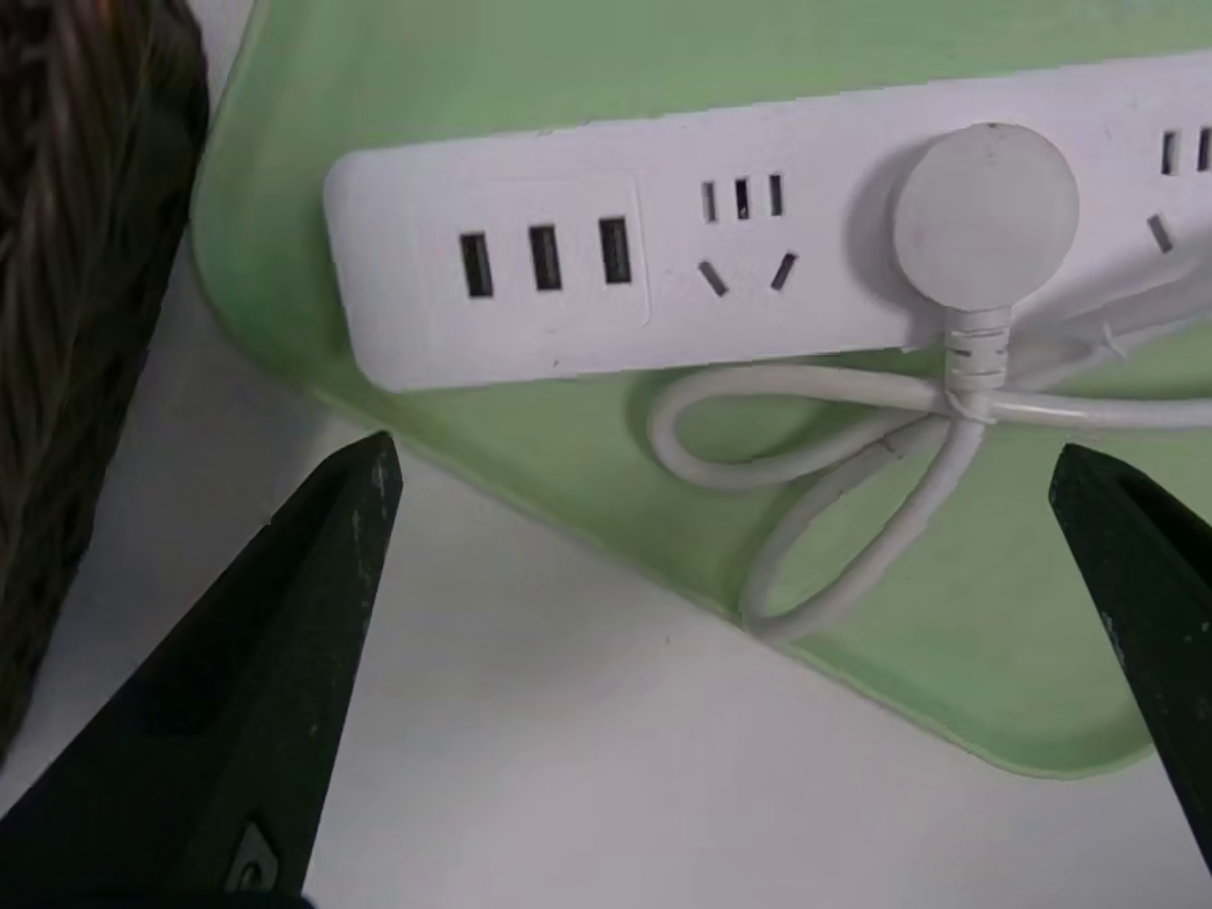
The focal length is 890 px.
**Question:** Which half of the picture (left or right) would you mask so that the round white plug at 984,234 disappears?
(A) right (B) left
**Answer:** A

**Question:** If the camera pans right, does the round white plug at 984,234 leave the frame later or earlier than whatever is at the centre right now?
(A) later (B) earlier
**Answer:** A

